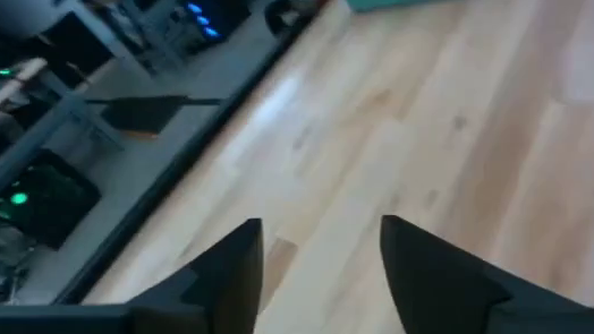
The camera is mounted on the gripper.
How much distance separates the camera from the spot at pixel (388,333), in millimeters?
About 235 mm from the camera.
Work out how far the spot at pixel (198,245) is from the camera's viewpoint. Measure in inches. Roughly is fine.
The spot at pixel (198,245) sits about 15 in away.
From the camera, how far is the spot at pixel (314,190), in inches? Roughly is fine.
Approximately 14 in.
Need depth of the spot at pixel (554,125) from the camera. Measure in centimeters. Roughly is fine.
It's 28 cm away.
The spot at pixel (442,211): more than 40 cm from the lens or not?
No
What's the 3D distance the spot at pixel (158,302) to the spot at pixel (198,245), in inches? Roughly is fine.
Roughly 14 in in a straight line.
